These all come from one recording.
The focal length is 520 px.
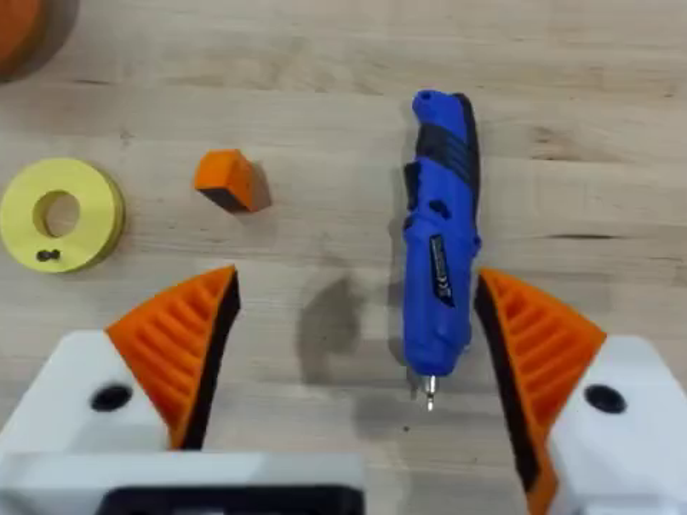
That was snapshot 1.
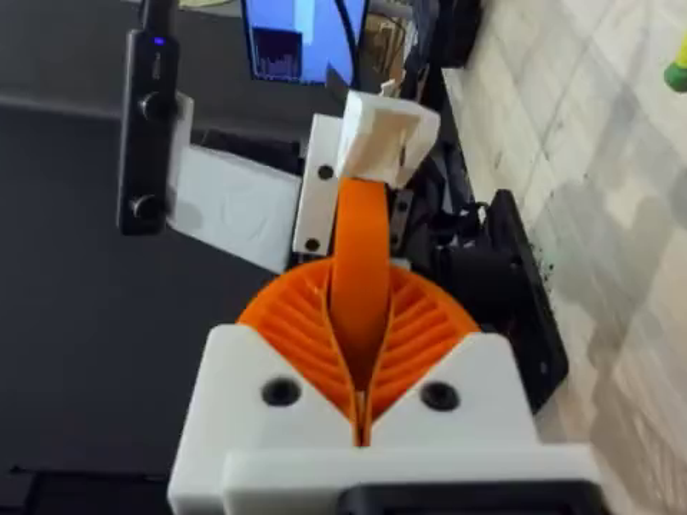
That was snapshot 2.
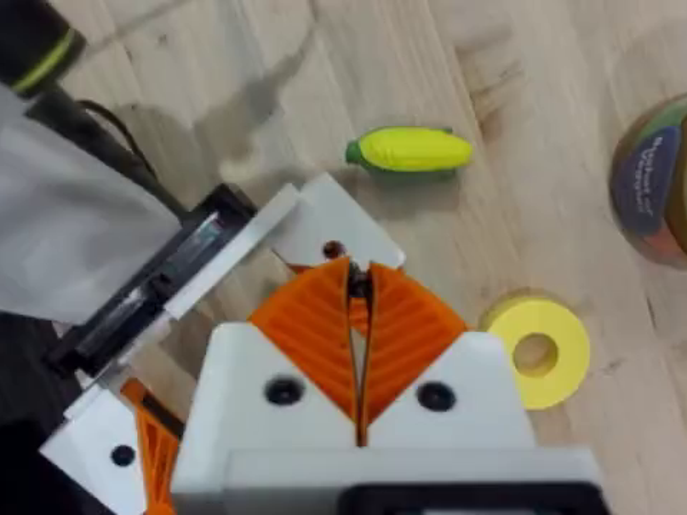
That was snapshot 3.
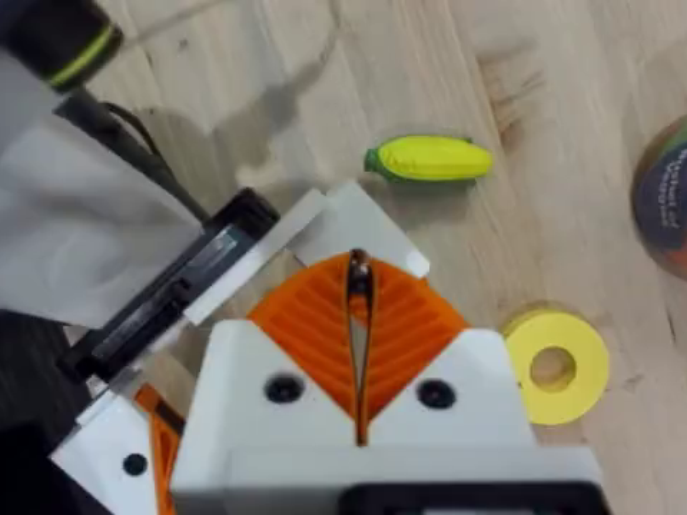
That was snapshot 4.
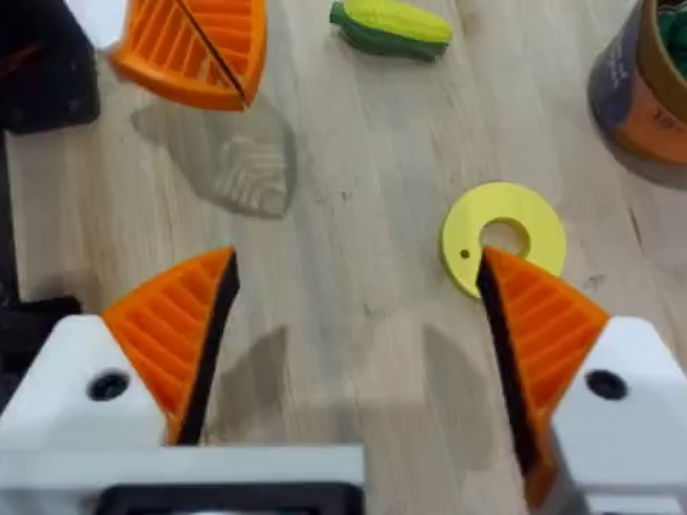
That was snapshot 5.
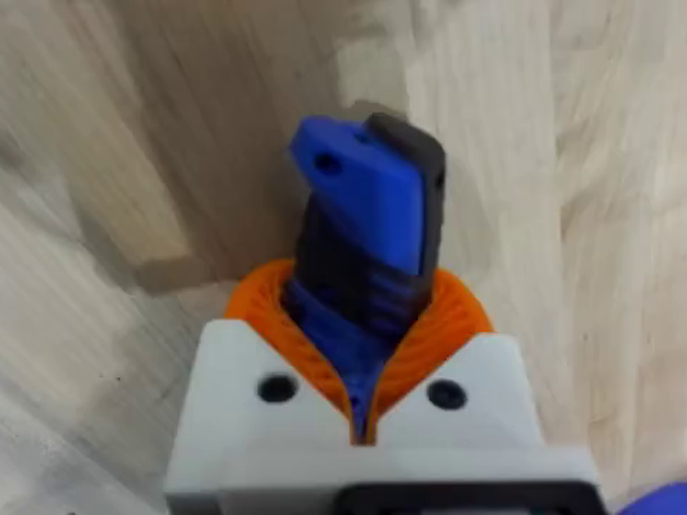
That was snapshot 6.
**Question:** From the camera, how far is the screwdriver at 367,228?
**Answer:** 6.2 in

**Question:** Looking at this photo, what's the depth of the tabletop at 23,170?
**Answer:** 6.0 in

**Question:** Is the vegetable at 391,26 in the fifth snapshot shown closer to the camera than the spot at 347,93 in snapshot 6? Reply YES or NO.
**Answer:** NO

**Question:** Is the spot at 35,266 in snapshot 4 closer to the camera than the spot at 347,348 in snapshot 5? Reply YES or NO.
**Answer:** YES

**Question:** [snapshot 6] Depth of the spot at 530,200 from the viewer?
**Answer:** 8.7 in

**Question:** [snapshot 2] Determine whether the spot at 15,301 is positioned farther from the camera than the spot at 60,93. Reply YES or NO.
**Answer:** NO

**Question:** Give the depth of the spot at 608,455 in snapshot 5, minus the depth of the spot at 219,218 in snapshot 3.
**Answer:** -4.1 in

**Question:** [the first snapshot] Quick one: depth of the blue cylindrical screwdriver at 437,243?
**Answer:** 14.0 in

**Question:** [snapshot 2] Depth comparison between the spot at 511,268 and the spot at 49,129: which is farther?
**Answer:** The spot at 49,129

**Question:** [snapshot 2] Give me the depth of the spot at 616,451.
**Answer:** 11.7 in

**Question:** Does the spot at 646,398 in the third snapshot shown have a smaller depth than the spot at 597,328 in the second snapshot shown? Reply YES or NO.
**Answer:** NO

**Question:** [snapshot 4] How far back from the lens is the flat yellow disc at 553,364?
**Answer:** 16.3 in

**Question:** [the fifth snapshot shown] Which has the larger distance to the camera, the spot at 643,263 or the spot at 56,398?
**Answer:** The spot at 643,263

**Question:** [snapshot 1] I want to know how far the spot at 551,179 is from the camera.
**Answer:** 15.8 in

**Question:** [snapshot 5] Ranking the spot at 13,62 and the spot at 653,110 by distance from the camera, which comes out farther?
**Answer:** The spot at 13,62

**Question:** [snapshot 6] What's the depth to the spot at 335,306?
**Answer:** 6.6 in

